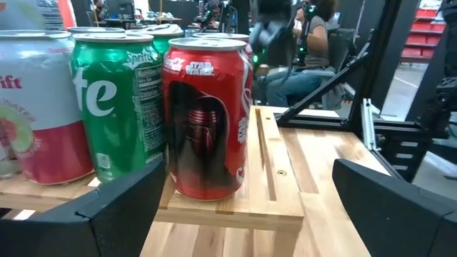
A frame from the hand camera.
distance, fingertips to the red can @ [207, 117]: 54 mm
